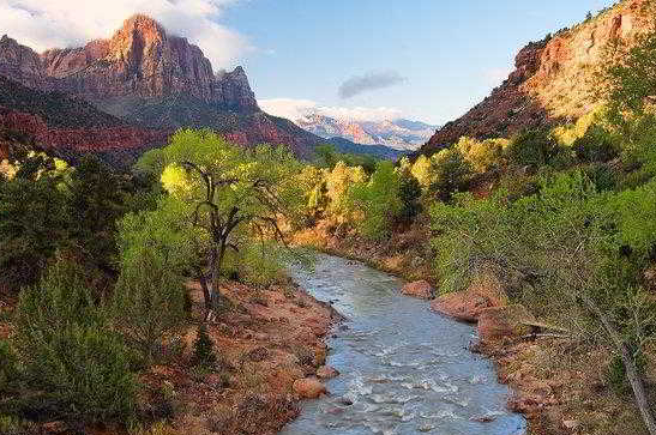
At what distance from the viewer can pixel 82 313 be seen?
1710cm

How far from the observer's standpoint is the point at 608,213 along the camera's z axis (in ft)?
86.8

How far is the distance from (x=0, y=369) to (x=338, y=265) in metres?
50.2

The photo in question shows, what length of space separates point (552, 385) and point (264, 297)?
1944cm

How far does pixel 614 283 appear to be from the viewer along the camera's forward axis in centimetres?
2056

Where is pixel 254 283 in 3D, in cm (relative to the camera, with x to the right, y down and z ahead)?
(-495, 444, 4097)

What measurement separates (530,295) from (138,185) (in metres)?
45.7

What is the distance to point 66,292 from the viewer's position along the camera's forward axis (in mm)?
17828

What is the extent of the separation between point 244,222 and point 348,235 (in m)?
44.4

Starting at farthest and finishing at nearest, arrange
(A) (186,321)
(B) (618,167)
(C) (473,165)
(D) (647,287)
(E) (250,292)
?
1. (C) (473,165)
2. (B) (618,167)
3. (E) (250,292)
4. (D) (647,287)
5. (A) (186,321)

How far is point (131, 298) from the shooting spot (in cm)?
2087

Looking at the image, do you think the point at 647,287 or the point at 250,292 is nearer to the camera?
the point at 647,287

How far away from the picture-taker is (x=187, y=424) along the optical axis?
59.0 ft

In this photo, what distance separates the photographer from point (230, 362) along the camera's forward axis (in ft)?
80.0

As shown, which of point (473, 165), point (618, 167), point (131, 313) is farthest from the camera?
point (473, 165)

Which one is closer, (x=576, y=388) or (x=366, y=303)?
(x=576, y=388)

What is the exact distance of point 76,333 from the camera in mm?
15373

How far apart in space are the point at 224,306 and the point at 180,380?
11.1m

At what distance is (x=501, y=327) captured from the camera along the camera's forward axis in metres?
32.6

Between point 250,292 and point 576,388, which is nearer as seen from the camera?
point 576,388

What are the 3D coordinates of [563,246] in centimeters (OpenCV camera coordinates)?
(717, 87, 1909)

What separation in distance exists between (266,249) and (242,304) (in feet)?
12.2

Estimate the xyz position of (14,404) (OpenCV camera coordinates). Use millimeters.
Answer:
(-7764, 4640, 14842)
